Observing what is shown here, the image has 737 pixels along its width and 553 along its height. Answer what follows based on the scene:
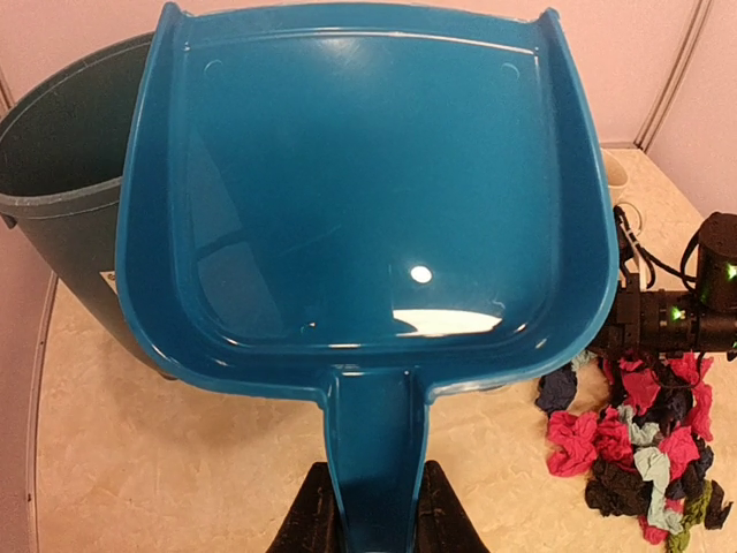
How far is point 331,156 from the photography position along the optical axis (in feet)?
0.336

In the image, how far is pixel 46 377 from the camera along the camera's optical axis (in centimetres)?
36.1

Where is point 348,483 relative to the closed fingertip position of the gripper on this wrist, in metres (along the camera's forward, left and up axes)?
(-0.018, 0.006, 0.008)

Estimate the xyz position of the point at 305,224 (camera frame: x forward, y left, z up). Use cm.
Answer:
(10.1, 1.6, 1.3)

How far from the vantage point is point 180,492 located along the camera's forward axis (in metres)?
0.311

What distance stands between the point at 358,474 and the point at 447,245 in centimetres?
5.9

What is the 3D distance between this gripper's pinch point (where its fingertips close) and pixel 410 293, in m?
0.048

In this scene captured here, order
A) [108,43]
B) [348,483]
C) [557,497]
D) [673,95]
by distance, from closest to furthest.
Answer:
[348,483]
[557,497]
[108,43]
[673,95]

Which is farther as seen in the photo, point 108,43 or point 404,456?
point 108,43

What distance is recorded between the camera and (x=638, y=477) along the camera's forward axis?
0.976 ft

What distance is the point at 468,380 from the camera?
75 mm

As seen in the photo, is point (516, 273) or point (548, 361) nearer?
point (548, 361)

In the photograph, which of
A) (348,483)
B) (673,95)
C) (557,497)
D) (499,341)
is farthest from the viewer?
(673,95)

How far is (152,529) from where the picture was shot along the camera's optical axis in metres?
0.285

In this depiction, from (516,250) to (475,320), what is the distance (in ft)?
0.072

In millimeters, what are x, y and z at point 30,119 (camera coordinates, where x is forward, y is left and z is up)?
(225, 268, 125)

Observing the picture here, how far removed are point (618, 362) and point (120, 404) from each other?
0.534 meters

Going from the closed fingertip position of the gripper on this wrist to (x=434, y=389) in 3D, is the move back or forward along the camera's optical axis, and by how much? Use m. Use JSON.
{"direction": "back", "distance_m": 0.020}

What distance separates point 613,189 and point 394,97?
41.4 centimetres

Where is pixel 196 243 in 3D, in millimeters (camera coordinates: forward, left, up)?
(99, 45, 9)

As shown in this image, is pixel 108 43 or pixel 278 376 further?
pixel 108 43

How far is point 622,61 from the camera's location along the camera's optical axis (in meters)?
0.596

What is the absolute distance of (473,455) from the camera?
35.2 centimetres

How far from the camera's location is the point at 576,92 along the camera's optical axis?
3.80 inches

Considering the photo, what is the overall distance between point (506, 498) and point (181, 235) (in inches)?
14.12

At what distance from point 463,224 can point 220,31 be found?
92 millimetres

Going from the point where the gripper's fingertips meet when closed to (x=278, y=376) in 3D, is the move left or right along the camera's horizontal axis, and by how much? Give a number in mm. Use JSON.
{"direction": "left", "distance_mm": 20}
